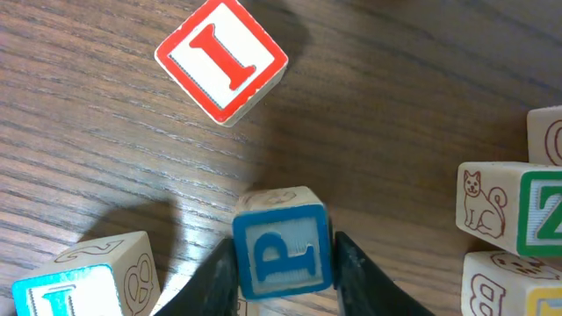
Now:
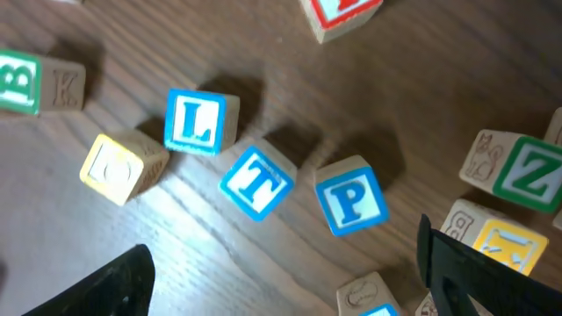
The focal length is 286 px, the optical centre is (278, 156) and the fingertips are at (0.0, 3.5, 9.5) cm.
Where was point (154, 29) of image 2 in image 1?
out of view
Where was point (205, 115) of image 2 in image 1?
[90, 299]
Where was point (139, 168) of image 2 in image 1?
out of view
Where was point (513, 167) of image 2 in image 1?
[529, 214]
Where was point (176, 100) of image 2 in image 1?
[31, 294]
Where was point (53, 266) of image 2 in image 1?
out of view
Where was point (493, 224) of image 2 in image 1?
[535, 293]
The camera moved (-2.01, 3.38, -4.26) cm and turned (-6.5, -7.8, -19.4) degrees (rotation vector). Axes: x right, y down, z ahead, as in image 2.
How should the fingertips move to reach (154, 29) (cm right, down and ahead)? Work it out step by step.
Same point in image 1: out of view, so can't triangulate
Depth ≈ 16.4 cm
Right of the camera = (x − centre x) × depth / focal length = (154 − 278) × 16.4 / 286 = -7.1 cm
Down from the camera = (y − centre y) × depth / focal length = (29 − 156) × 16.4 / 286 = -7.3 cm
Offset = (right, down, depth) − fingertips = (-7.1, -7.3, 16.4) − (0.0, 3.5, 9.5) = (-7.1, -10.8, 6.9) cm
Between the fingers? no
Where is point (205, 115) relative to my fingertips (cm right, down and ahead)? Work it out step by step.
Same point in image 1: (90, 299)
Lens distortion: small
Corrected for the turn = (90, 299) rotated by (6.5, 7.8, 19.4) degrees = (120, 196)
Shift in x = 120 − 205 = -85 px
Pixels from centre = 120 − 278 = -158 px
Depth = (focal length × move right − pixels from centre × move ahead) / shift = (286 × (-2.01) − (-158) × (-4.26)) / (-85) = (-574.86 − 673.08) / (-85) = -1247.94 / (-85) = 14.7 cm
Right of the camera = (x − centre x) × depth / focal length = (205 − 278) × 14.7 / 286 = -3.8 cm
Down from the camera = (y − centre y) × depth / focal length = (115 − 156) × 14.7 / 286 = -2.1 cm
Offset = (right, down, depth) − fingertips = (-3.8, -2.1, 14.7) − (0.0, 3.5, 9.5) = (-3.8, -5.6, 5.2) cm
Between the fingers? no
